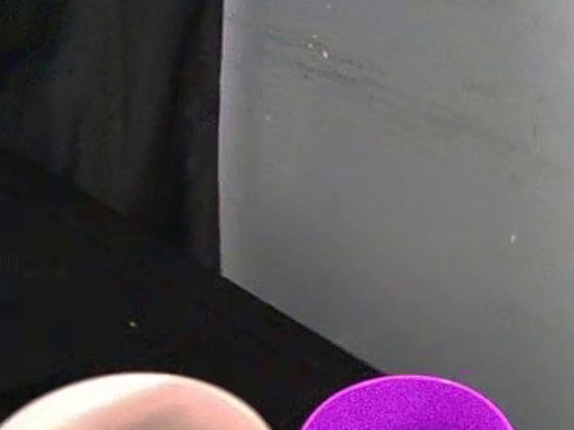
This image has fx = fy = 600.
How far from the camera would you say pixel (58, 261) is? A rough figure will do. 59 centimetres
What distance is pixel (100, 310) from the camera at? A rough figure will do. 52 centimetres
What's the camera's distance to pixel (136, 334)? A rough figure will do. 50 centimetres
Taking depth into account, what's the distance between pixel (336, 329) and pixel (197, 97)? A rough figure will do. 40 centimetres
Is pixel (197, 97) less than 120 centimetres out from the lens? Yes
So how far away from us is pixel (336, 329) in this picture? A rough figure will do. 91 centimetres
